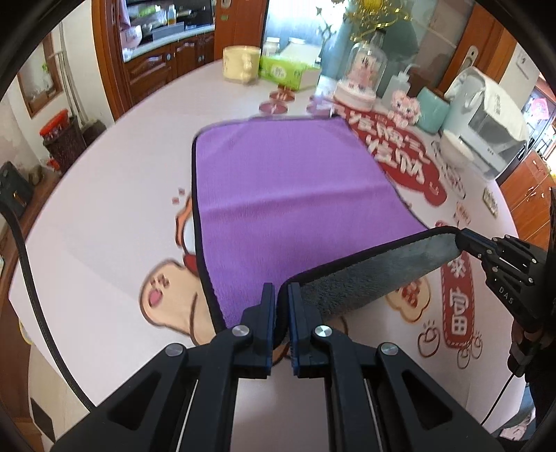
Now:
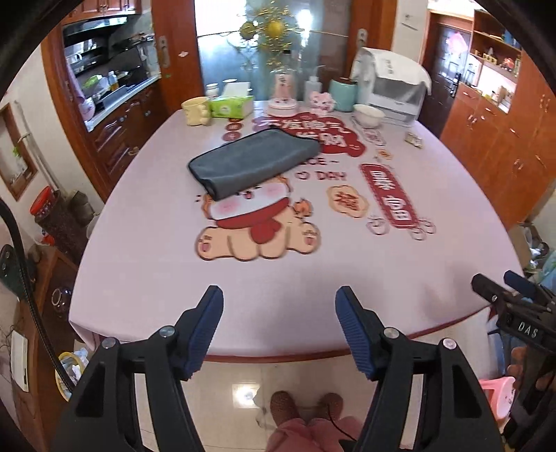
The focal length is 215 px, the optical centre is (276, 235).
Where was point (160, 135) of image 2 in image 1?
[185, 81]
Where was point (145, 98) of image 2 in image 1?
[203, 42]
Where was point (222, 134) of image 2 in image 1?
[263, 102]
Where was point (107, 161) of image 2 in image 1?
[139, 95]
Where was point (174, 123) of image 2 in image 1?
[211, 71]
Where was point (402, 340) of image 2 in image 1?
on the gripper
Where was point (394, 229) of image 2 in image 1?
[444, 349]
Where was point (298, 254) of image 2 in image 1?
hidden
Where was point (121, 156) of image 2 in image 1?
hidden
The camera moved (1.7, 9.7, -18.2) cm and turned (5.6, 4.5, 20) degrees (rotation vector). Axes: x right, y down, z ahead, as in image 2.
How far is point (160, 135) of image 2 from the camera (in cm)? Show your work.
Match in image 1: (185, 81)
Lens distortion: too large to triangulate
Depth by eye ≈ 60.2 cm
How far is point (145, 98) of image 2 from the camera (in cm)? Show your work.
Match in image 1: (203, 42)
Lens distortion: too large to triangulate
Depth by eye ≈ 140.4 cm
